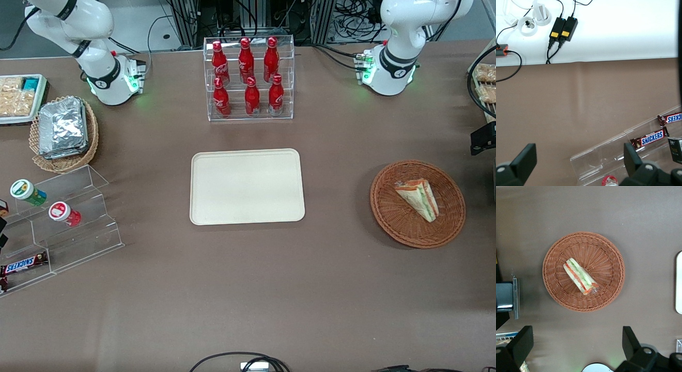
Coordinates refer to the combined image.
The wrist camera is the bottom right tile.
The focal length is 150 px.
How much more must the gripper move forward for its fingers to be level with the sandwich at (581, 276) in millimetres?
347
